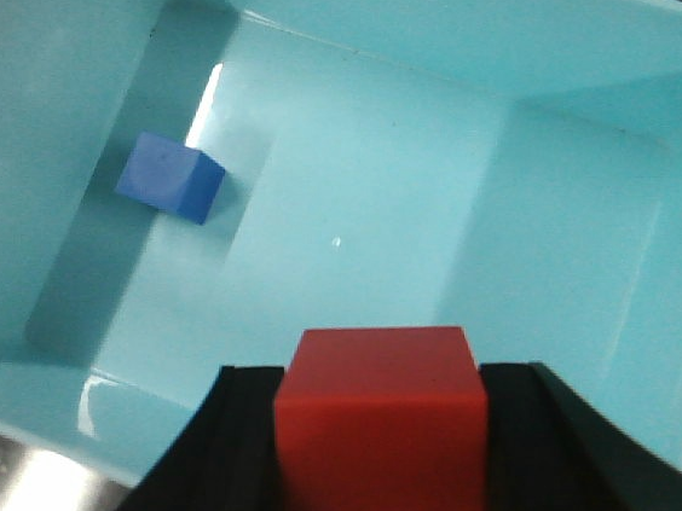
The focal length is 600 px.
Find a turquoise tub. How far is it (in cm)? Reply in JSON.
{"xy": [573, 46], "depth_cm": 26.6}
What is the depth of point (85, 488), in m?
0.322
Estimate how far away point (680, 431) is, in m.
0.215
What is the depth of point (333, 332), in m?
0.120
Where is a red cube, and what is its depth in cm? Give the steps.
Location: (380, 437)
Endpoints: (275, 439), (486, 439)
Size in pixels = 486 - 275 = 211 px
Actual size ≈ 3.3 cm
Distance = focal length * actual size / size in pixels = 600 * 3.3 / 211 = 9.4 cm
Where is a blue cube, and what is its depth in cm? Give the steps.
Location: (169, 176)
Endpoints: (159, 209), (184, 145)
Size in pixels = sqrt((184 - 159)^2 + (209 - 145)^2) = 69 px
Actual size ≈ 3.5 cm
Distance = focal length * actual size / size in pixels = 600 * 3.5 / 69 = 30.4 cm
